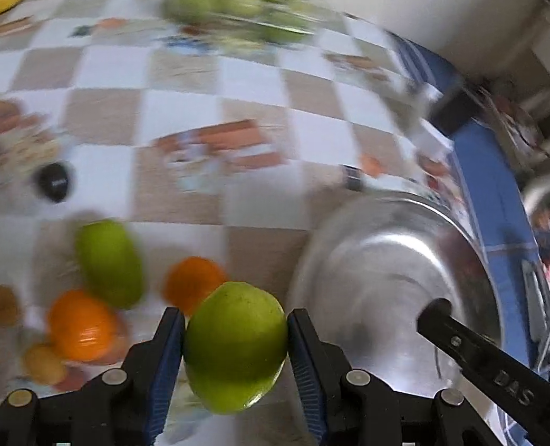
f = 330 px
**Question:** What depth does the camera see point (93, 209) at, in cm? A rough figure will do.
**Answer:** The camera is 19 cm from point (93, 209).

**Question:** I'm checking: the tablecloth at pixel (174, 113) further than 11 cm from the camera? Return a boolean.
**Answer:** True

**Question:** What's farther from the viewpoint: point (164, 70) or point (289, 48)?
**Answer:** Point (289, 48) is further away.

**Question:** Tell me the distance from the viewpoint to the green mango at pixel (234, 347). Give it in cm. A rough figure will do.
**Answer:** The green mango at pixel (234, 347) sits about 10 cm away.

**Question:** Tell me how far into the scene point (94, 59) sits, measured from the camera. Give it in cm. A rough figure will do.
**Answer:** Point (94, 59) sits about 24 cm away.

**Question:** How far from the tablecloth at pixel (174, 113) is the green mango at pixel (234, 347), in cm? A rough figure will do.
**Answer:** About 21 cm, straight-line.

**Question:** I'm checking: point (443, 22) further than 20 cm from the camera? Return a boolean.
**Answer:** True

**Question:** What depth does the camera see point (270, 182) at, in cm? A rough figure will do.
**Answer:** Roughly 25 cm from the viewpoint.

